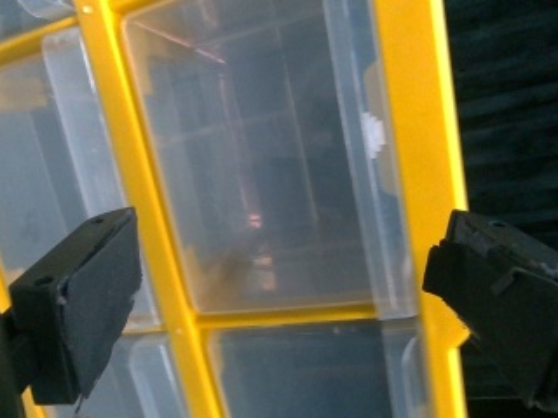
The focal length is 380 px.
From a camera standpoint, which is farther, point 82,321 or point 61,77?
point 61,77

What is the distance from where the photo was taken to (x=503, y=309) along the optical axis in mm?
77

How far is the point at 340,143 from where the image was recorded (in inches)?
4.67

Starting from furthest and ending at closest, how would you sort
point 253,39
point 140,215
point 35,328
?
point 140,215 → point 253,39 → point 35,328

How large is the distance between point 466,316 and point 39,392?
88 mm

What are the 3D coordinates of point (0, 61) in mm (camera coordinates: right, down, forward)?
(-111, -59, 142)

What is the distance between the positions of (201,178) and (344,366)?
0.280 ft

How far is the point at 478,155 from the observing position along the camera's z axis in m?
1.961

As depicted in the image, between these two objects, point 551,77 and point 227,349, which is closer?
point 227,349

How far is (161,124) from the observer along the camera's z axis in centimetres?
13.1

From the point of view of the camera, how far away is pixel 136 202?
0.138m

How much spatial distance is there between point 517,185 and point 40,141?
86.75 inches

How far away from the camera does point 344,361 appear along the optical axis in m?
0.139

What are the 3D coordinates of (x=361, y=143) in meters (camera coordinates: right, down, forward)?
(0.025, -0.020, 0.117)

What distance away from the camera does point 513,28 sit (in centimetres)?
183.4

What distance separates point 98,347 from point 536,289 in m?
0.083

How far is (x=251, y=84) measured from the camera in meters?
0.120
